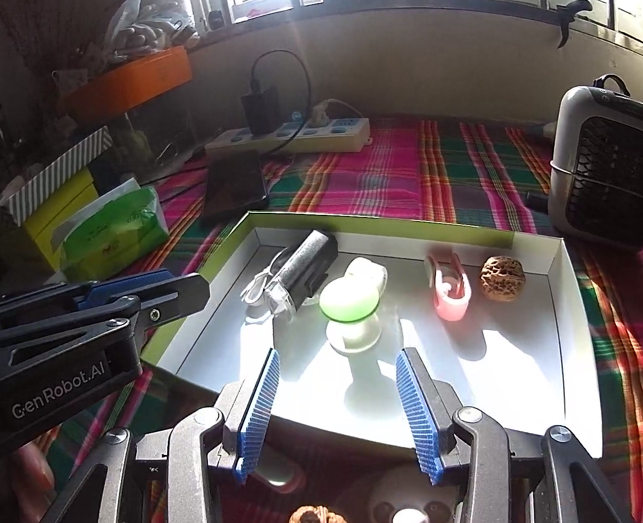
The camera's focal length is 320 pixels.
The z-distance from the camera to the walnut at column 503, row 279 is 0.17 meters.
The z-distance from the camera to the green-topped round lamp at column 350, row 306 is 0.17 meters.
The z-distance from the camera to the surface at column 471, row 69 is 0.40 meters.
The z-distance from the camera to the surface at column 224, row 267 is 0.23 meters.
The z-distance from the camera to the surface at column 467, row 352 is 0.17 meters.
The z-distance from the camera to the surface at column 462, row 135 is 0.41 meters.
